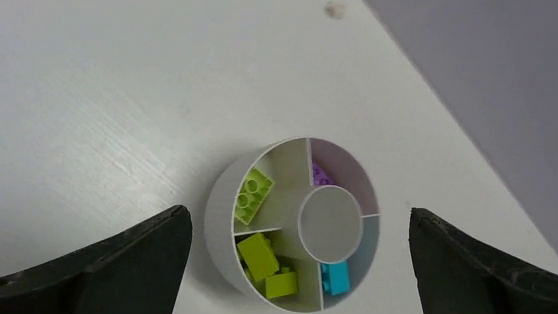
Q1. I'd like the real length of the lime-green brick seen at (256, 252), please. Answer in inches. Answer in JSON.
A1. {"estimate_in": 1.2}

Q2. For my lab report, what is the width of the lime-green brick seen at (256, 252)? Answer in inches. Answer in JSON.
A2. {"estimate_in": 0.8}

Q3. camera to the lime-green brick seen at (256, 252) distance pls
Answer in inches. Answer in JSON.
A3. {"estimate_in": 11.6}

